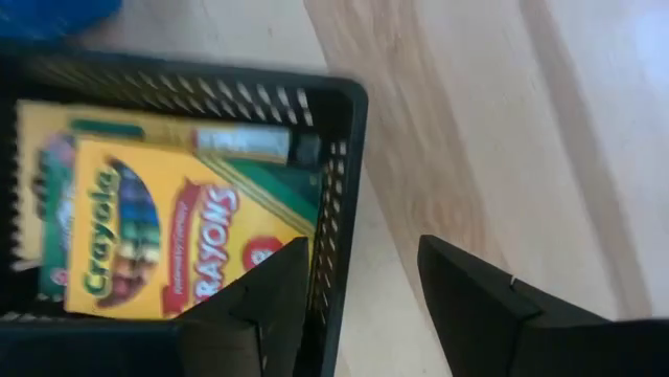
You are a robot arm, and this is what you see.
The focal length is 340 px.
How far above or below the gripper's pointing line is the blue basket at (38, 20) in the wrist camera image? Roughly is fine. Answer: Up: 8 centimeters
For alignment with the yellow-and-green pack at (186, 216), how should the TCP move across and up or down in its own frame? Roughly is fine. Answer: Left: 7 centimeters / up: 0 centimeters
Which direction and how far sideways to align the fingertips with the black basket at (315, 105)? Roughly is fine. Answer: Left: 2 centimeters
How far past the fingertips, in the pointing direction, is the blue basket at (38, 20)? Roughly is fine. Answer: 7 centimeters
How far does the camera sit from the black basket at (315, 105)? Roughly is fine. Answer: 12 centimeters
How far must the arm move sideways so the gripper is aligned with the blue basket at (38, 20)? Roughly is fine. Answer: Left: 15 centimeters
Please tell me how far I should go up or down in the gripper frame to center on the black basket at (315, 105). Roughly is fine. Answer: Up: 4 centimeters
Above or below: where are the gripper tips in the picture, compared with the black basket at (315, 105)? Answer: Below
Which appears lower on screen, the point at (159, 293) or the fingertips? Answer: The point at (159, 293)
